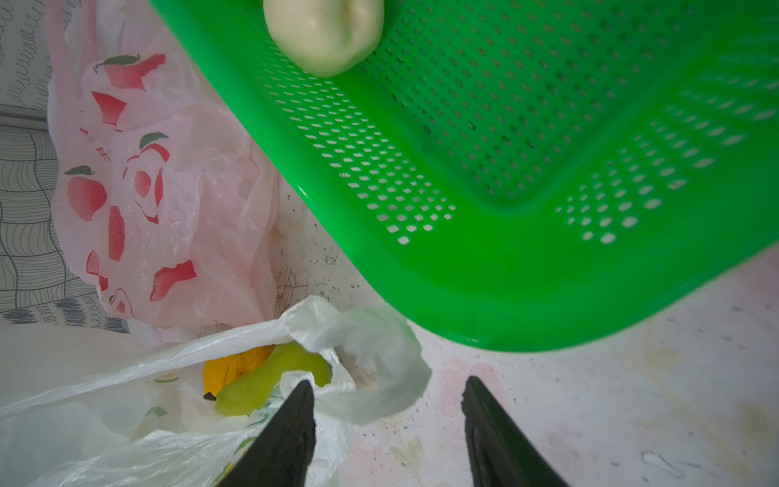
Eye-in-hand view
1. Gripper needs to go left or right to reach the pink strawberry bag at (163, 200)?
left
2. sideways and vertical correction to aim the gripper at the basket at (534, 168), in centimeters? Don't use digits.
right by nine centimetres and up by five centimetres
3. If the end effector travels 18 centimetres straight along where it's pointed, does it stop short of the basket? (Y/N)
N
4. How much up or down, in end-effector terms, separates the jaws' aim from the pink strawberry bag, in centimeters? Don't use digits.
up by one centimetre
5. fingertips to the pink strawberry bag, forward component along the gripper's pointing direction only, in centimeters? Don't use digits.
sixteen centimetres
